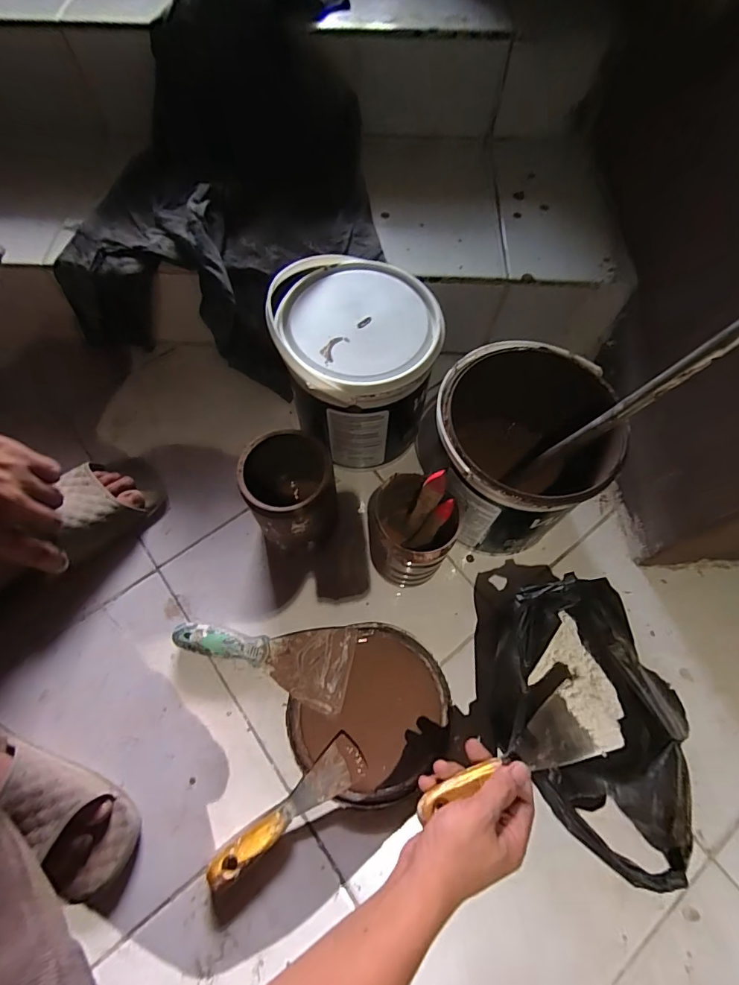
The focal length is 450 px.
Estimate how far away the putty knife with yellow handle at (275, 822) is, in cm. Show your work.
Endpoints: (211, 891), (358, 748)
Physical size ≈ 21.0 cm
Size in pixels = √((358 - 211)² + (891 - 748)²) = 205 px
Distance from the camera = focal length × physical size / size in pixels = 450 × 21.0 / 205 = 46.1 cm
